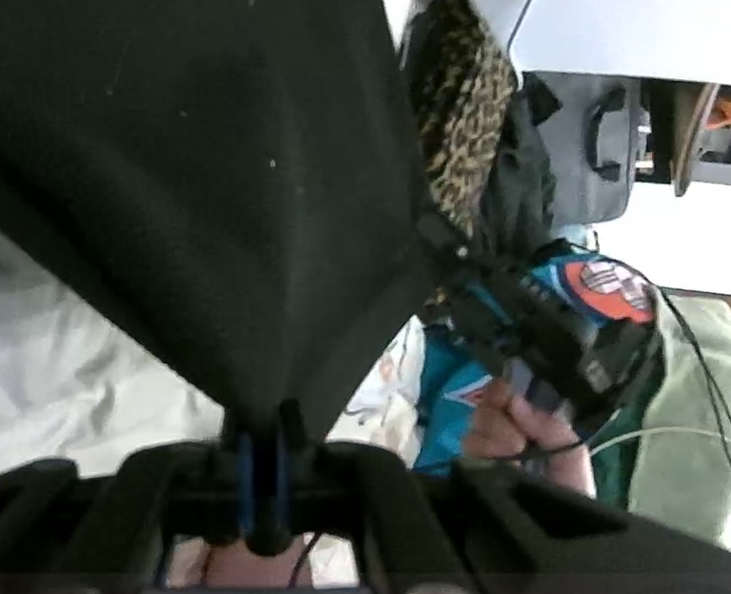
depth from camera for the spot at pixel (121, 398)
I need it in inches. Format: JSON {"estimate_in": 9.9}
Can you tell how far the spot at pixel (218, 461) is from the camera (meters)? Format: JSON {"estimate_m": 0.113}
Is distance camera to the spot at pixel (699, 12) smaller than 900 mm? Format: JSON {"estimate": true}
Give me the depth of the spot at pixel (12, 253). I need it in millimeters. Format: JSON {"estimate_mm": 192}
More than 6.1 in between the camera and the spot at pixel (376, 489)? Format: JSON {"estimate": false}
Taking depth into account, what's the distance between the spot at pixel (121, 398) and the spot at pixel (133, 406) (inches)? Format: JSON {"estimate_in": 0.3}
